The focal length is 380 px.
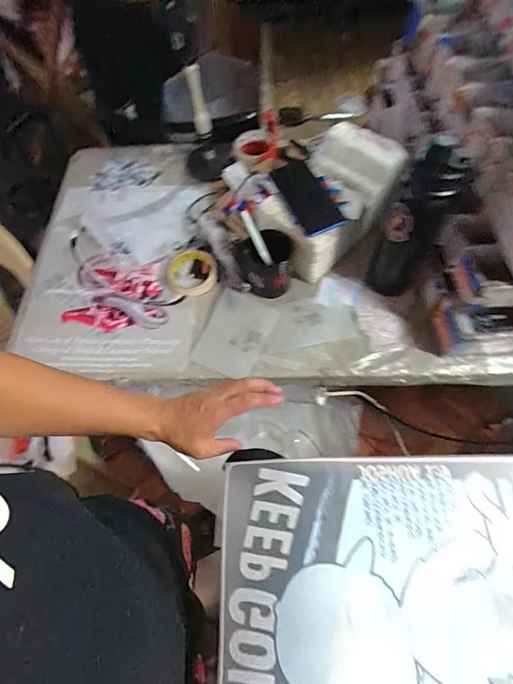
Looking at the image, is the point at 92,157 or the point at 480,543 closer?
the point at 480,543

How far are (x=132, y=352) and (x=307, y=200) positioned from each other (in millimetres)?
409

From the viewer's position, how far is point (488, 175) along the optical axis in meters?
0.512

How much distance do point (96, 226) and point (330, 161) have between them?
49.3cm

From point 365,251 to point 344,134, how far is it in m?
0.204

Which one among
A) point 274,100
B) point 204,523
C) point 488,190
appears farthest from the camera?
point 204,523

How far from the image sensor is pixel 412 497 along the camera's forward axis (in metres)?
0.415

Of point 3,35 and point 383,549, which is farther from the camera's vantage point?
point 3,35

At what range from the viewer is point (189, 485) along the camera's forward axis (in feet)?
2.706

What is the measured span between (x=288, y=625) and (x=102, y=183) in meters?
0.917

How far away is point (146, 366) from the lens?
2.109 feet

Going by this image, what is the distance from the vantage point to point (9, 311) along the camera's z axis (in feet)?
2.967

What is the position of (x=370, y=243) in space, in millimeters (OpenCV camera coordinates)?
(211, -183, 698)

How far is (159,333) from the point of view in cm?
68.2

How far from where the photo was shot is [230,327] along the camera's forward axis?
667 mm

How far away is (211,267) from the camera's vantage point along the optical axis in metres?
0.741

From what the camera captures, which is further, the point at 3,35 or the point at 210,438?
the point at 3,35

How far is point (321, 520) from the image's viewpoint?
0.408 m

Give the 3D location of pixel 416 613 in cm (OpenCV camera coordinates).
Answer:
(15.6, 26.4, 36.6)

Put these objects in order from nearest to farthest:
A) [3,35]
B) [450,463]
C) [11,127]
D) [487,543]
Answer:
1. [487,543]
2. [450,463]
3. [11,127]
4. [3,35]

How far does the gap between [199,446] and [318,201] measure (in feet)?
1.501

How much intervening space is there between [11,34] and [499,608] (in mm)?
2905

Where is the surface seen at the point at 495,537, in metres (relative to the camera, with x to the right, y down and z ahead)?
(0.250, 0.204, 0.393)
